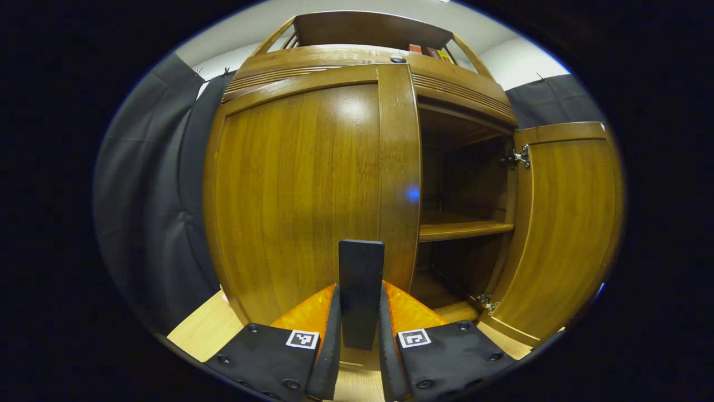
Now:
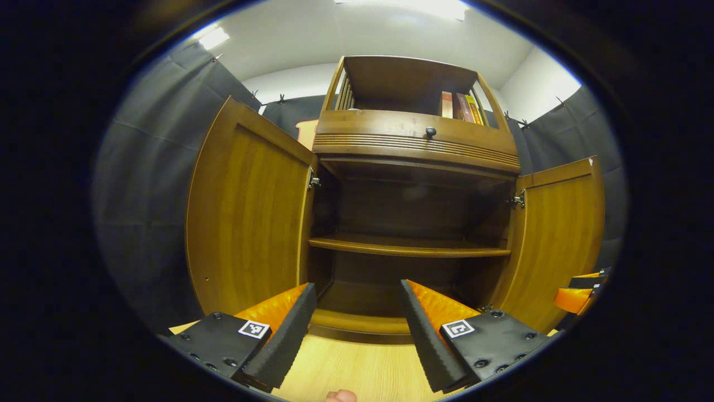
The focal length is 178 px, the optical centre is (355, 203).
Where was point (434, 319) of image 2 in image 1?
on the gripper
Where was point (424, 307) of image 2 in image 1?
on the gripper
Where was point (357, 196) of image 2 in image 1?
hidden
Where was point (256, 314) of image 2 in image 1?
on the gripper
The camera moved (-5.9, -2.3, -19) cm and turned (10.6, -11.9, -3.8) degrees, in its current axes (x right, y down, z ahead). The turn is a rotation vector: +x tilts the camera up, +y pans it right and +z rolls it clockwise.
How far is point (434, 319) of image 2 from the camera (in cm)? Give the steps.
Same point in image 1: it moves with the camera, so can't triangulate
Depth: about 8.6 cm
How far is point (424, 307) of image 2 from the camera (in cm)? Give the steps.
Same point in image 1: it moves with the camera, so can't triangulate
Depth: about 10.3 cm
